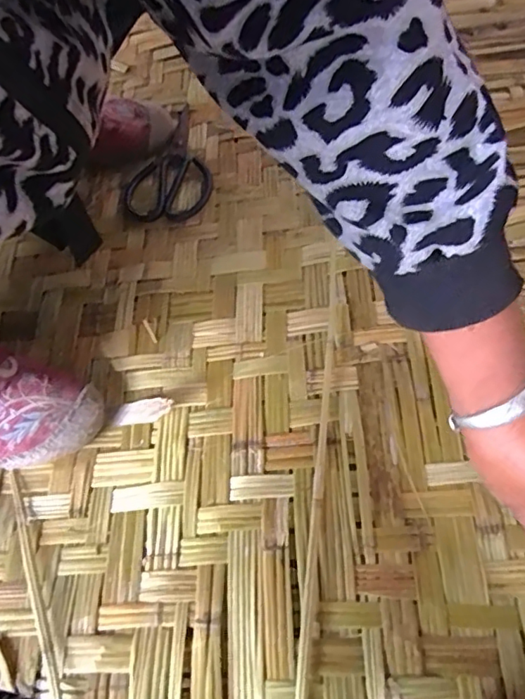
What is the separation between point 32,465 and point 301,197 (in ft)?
1.205

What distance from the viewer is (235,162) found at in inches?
23.93

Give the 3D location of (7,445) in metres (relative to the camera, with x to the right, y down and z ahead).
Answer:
(-0.213, 0.080, 0.450)

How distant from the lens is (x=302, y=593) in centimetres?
37.4

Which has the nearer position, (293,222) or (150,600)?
(150,600)

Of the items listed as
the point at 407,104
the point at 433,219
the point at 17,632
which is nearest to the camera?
the point at 407,104

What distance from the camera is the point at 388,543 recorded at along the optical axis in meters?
0.379

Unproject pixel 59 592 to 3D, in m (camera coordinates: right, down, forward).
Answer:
(-0.153, 0.183, 0.405)

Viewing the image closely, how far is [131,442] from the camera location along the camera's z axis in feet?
1.512

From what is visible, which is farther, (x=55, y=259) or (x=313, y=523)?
(x=55, y=259)

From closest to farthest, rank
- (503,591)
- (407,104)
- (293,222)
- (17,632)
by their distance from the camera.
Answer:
(407,104), (503,591), (17,632), (293,222)

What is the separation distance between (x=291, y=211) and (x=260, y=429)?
0.799 feet

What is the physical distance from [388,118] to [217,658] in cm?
34.4

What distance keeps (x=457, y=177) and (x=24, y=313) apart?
45.6 centimetres

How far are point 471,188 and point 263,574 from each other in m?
0.287

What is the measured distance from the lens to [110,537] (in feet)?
1.387

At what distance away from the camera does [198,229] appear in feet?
1.870

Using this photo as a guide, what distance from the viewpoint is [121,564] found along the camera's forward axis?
1.342 ft

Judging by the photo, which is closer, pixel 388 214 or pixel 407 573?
pixel 388 214

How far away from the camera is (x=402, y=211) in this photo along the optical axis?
0.823 ft

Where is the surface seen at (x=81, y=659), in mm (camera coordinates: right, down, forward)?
(-126, 216, 376)

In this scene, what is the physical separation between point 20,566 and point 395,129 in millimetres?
410

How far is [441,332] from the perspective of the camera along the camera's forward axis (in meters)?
0.281
